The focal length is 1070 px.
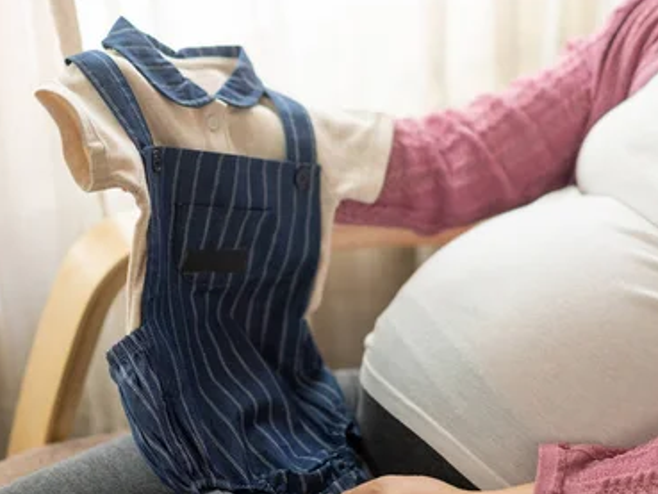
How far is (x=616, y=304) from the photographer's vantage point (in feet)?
2.87

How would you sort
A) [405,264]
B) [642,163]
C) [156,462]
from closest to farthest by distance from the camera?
[156,462] < [642,163] < [405,264]

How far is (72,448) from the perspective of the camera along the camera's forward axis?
1.11 metres

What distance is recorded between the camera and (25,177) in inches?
47.7

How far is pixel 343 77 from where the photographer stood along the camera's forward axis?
50.5 inches

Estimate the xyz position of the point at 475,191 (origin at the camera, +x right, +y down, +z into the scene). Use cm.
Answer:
(15, -6, 106)

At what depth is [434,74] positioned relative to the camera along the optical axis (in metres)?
1.30

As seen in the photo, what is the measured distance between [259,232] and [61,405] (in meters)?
0.34

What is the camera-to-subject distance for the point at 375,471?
0.98m

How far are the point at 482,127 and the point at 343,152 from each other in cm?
16

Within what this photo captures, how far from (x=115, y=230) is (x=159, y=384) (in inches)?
11.5

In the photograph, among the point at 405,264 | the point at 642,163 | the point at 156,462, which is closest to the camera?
the point at 156,462

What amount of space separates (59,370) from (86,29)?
360mm

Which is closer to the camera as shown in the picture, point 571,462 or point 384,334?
point 571,462

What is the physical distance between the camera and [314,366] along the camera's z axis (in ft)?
3.43

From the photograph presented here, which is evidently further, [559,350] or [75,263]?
[75,263]

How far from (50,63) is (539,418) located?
0.64m

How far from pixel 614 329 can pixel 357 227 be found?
0.92ft

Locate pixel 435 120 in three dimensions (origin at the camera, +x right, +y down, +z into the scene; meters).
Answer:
(0.11, -0.13, 1.07)

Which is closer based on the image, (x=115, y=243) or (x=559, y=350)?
(x=559, y=350)

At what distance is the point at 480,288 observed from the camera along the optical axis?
928 millimetres

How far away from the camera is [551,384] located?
87cm

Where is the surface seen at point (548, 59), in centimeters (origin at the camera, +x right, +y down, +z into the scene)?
(28, -24, 133)
